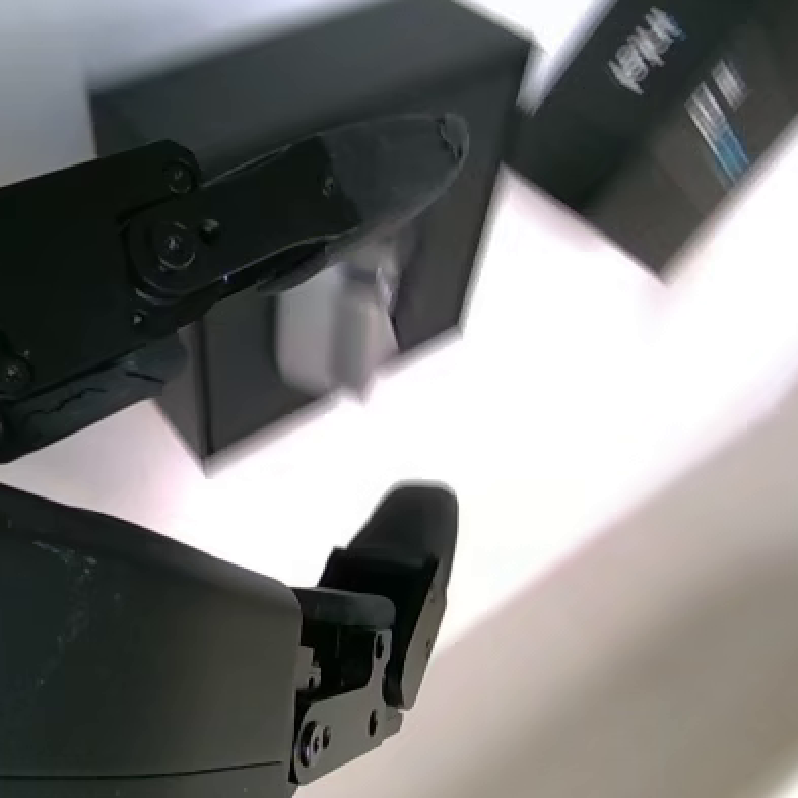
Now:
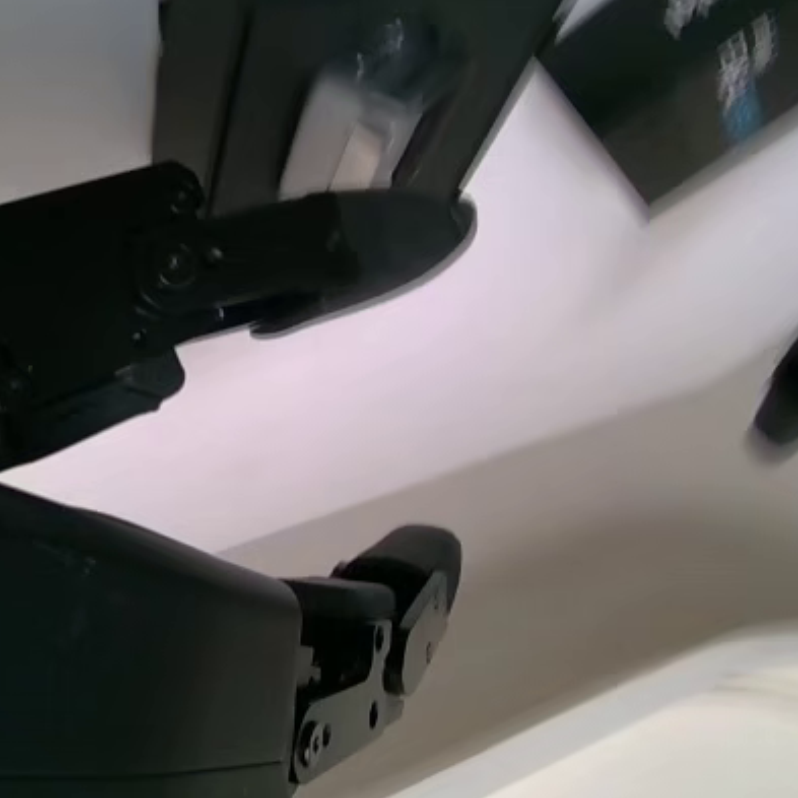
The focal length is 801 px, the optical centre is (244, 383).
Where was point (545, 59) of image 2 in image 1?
[518, 158]
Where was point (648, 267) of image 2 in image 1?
[669, 326]
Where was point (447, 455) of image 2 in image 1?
[521, 569]
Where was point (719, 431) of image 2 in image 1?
[788, 467]
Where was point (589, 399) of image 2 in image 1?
[648, 471]
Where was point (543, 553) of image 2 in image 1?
[651, 644]
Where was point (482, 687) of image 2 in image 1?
out of view
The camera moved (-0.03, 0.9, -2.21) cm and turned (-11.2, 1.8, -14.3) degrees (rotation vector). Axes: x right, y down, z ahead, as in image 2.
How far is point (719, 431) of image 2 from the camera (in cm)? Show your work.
Same point in image 1: (788, 467)
Lens distortion: small
Corrected for the turn = (788, 467) rotated by (11.2, -1.8, 14.3) degrees = (727, 436)
Shift in x = 727 - 719 = 8 px, too small to triangulate
Depth: about 129.4 cm
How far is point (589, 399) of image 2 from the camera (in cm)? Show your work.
Same point in image 1: (648, 471)
Lens distortion: small
Corrected for the turn = (648, 471) rotated by (11.2, -1.8, 14.3) degrees = (598, 407)
Shift in x = 598 - 589 = 9 px, too small to triangulate
Depth: about 81.5 cm
